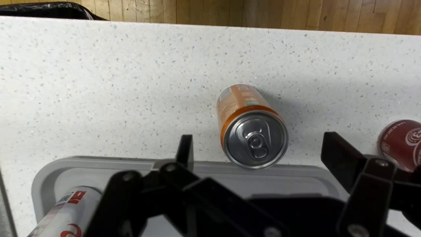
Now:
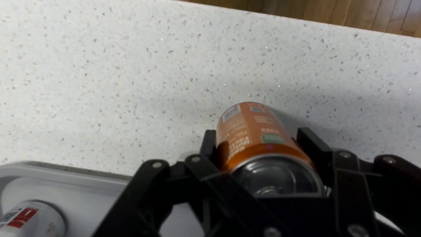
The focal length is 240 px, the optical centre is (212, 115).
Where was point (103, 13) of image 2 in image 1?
[121, 39]
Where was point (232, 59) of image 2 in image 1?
[219, 62]
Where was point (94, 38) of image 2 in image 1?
[116, 58]
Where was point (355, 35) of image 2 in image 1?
[305, 35]
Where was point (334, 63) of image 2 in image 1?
[293, 56]
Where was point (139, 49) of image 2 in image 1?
[150, 62]
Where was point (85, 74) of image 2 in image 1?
[112, 85]
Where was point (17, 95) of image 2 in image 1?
[62, 106]
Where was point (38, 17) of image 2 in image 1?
[74, 47]
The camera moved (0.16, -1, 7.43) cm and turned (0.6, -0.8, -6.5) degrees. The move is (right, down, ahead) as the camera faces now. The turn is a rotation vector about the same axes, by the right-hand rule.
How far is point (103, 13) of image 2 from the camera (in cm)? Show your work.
In image 1: (121, 39)
Lens distortion: small
Without the rotation = (121, 39) rotated by (-0.6, 0.8, 6.5) degrees = (134, 33)
Disparity in x = 134 − 103 = 31 px
Pixels from centre = 134 − 212 = -78 px
Depth = (focal length × move right − pixels from centre × move ahead) ÷ disparity = (240 × 0.16 − (-78) × 7.43) ÷ 31 = (38.4 − (-579.54)) ÷ 31 = 617.94 ÷ 31 = 19.9 cm
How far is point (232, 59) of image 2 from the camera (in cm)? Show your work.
In image 1: (219, 62)
Lens distortion: small
Without the rotation = (219, 62) rotated by (-0.6, 0.8, 6.5) degrees = (228, 66)
Disparity in y = 66 − 59 = 7 px, too small to triangulate
Depth by eye ≈ 20.3 cm
